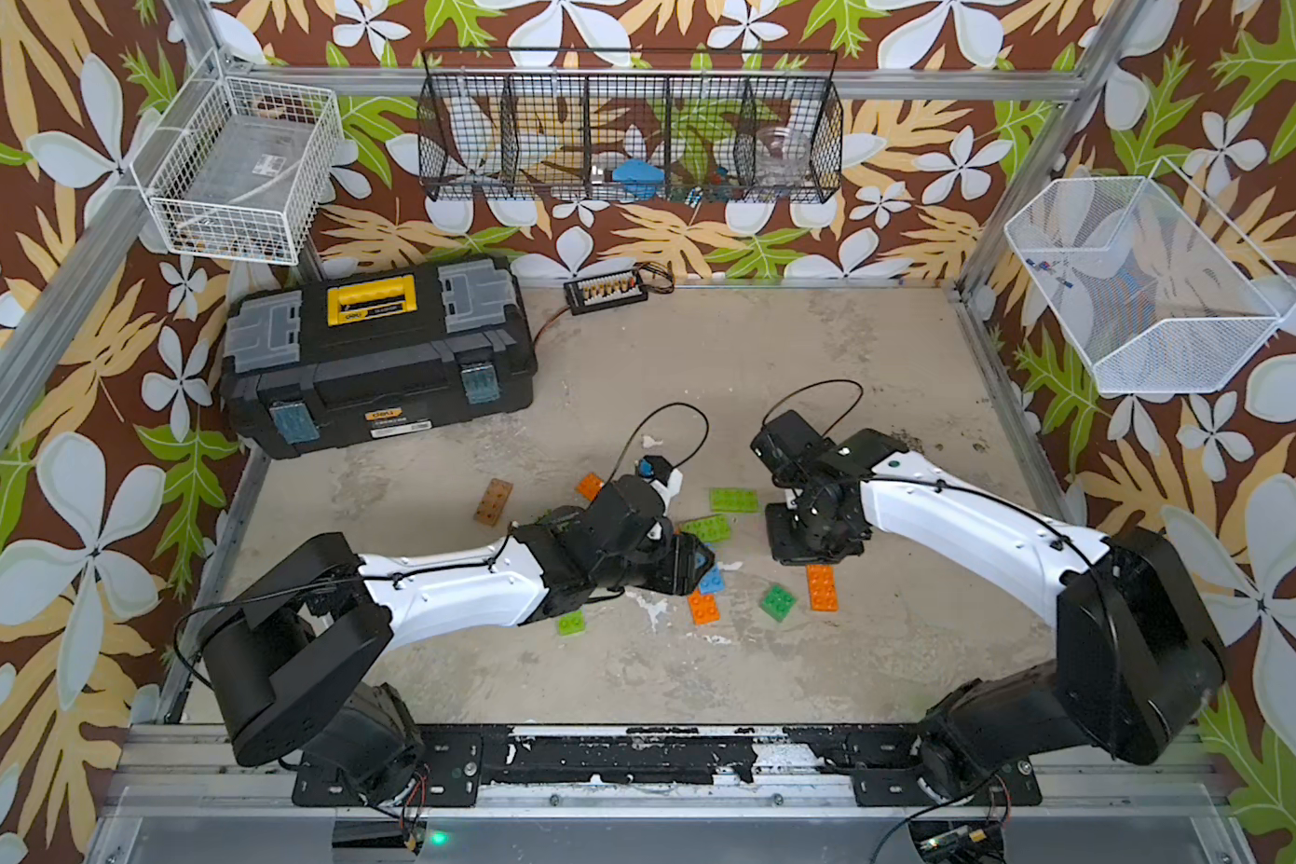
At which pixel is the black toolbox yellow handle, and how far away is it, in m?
(334, 361), 0.904 m
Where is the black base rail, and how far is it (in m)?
(903, 765), 0.758 m
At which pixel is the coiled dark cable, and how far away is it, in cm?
(636, 267), 123.8 cm
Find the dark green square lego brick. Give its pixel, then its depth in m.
(776, 602), 0.863 m
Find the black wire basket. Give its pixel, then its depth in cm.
(563, 124), 100.8 cm
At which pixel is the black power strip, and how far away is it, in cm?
(625, 288), 120.7 cm
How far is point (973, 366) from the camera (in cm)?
114.0
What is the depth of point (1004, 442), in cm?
103.8
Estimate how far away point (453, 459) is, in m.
1.007
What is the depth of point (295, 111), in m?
0.953
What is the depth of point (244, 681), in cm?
44.3
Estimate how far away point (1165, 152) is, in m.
0.825
